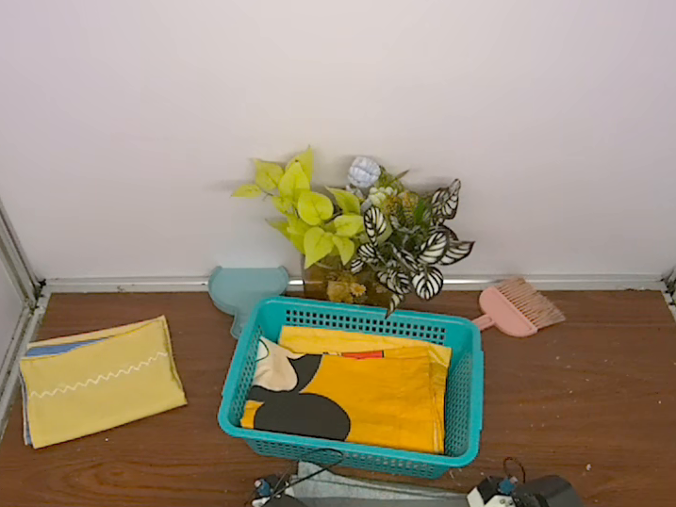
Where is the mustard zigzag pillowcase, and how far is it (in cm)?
(123, 372), 110.0 cm
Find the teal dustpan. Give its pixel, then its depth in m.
(237, 290), 1.222 m
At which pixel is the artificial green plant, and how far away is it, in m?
(376, 238), 0.943 m
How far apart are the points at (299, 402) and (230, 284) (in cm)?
32.3
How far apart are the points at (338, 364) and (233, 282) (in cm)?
29.3
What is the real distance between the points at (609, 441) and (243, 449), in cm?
55.1
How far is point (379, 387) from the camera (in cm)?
102.8
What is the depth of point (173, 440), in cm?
103.9
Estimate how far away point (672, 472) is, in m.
0.994
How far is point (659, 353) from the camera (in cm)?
113.9
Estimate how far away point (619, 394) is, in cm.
109.8
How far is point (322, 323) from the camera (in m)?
1.080
